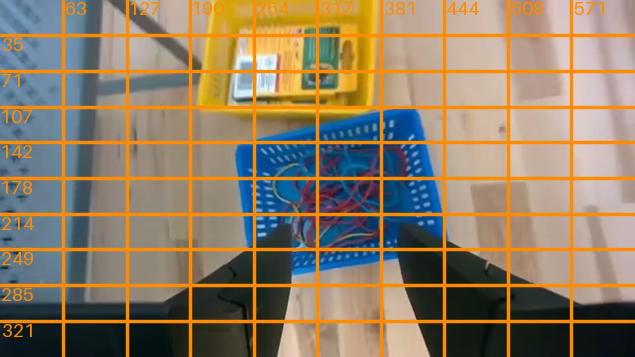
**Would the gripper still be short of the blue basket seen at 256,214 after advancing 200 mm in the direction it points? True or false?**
False.

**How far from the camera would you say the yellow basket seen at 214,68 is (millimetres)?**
The depth is 295 mm.

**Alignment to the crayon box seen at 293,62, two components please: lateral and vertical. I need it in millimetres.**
Shift it 36 mm to the left and 57 mm up.

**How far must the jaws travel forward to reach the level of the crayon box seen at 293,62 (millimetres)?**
221 mm ahead.

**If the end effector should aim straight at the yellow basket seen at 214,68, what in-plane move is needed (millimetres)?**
Move 108 mm to the left and 52 mm up to align with the yellow basket seen at 214,68.

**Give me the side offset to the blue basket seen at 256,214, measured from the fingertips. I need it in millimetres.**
65 mm to the left, roughly.

